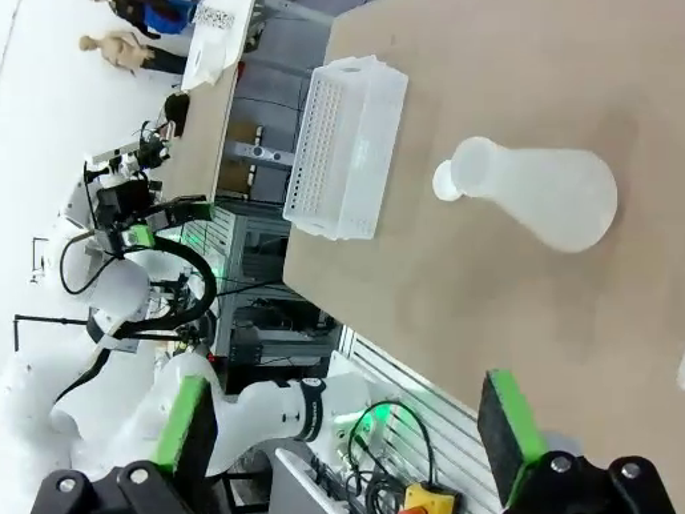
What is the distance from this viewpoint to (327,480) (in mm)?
995

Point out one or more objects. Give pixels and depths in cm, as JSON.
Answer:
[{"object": "flask", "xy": [540, 192], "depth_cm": 37.0}]

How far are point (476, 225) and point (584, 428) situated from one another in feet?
0.897

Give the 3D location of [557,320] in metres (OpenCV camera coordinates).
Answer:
(0.223, 0.066, 0.464)

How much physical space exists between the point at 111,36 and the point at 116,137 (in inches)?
35.87

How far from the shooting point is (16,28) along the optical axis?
10.130ft

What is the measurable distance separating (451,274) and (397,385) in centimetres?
35.6

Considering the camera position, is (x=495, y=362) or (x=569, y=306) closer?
(x=569, y=306)

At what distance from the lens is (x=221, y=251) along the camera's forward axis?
192.9 centimetres

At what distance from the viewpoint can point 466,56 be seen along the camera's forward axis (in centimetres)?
61.3

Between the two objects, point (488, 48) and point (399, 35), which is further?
point (399, 35)

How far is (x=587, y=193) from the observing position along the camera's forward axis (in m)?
0.387

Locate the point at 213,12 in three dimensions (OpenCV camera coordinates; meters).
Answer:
(-0.482, -0.918, 1.609)

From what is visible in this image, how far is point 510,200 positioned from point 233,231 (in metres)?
1.580

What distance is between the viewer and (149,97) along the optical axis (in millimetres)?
3936

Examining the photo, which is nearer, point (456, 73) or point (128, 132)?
point (456, 73)

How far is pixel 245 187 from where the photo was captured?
359.7 cm

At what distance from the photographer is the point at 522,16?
52.9 centimetres
